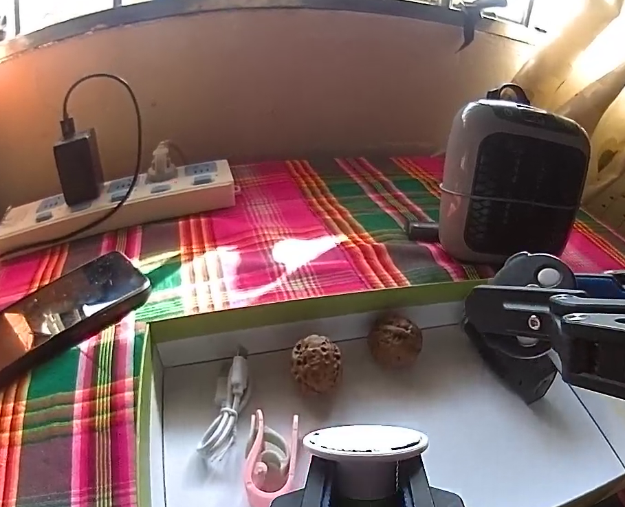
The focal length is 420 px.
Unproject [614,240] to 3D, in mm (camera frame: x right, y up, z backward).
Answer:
(347, 35, -407)

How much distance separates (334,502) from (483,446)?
13.0 cm

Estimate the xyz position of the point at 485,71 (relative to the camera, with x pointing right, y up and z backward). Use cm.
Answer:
(23.0, 27.3, -53.2)

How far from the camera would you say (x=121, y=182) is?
0.414 metres

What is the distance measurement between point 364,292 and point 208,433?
11.1cm

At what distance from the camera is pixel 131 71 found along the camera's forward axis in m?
0.453

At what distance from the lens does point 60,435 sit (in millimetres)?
186

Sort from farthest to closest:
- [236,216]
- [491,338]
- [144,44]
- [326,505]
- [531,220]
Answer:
[144,44], [236,216], [531,220], [491,338], [326,505]

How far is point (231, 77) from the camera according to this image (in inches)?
19.18

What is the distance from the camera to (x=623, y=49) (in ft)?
1.364

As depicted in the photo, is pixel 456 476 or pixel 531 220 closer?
pixel 456 476

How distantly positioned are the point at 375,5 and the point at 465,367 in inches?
17.98

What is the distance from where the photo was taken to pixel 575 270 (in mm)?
336

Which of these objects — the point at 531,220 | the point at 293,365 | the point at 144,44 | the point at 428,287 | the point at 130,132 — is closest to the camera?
the point at 293,365

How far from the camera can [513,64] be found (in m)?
0.530

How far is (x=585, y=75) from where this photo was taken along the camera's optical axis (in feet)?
1.542

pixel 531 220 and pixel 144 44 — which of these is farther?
pixel 144 44

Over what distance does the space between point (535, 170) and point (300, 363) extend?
21.9 centimetres

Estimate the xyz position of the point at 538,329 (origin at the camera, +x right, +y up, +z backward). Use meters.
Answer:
(0.077, -0.023, -0.128)

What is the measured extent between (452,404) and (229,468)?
0.119 metres

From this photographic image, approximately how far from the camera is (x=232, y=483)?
0.166 metres

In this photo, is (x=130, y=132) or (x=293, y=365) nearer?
(x=293, y=365)

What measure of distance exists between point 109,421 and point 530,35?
26.72 inches
